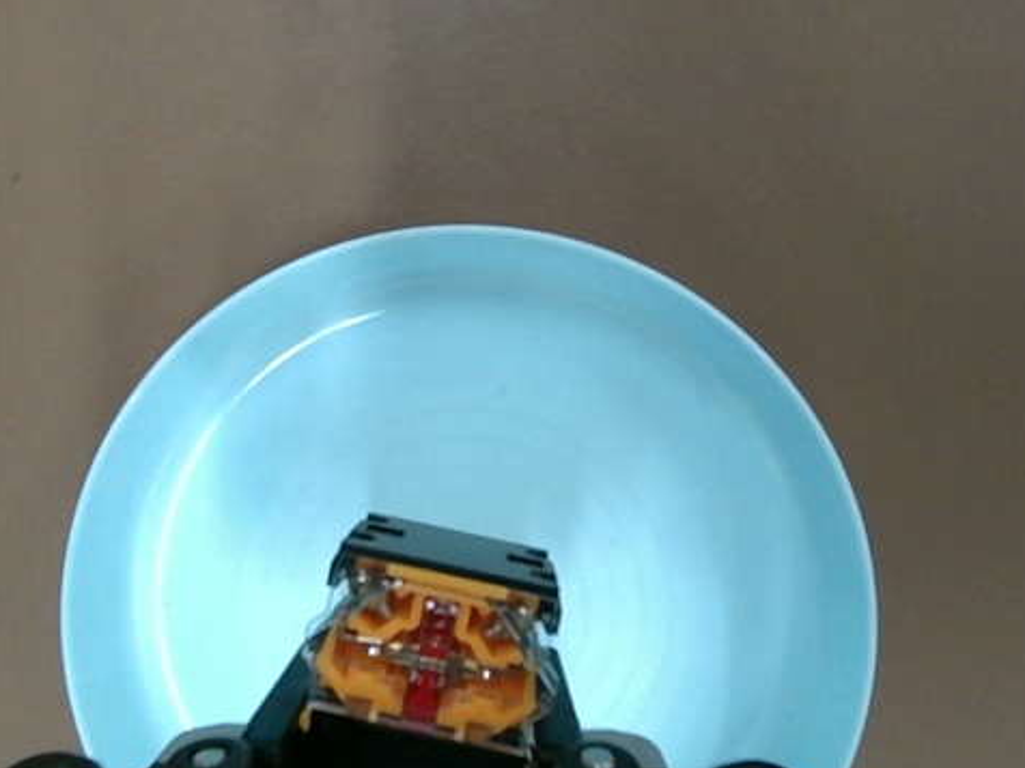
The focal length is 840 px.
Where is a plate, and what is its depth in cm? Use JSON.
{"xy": [507, 384], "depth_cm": 19.7}
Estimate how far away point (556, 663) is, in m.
0.15
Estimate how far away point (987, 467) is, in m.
0.20
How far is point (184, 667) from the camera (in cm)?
20.3
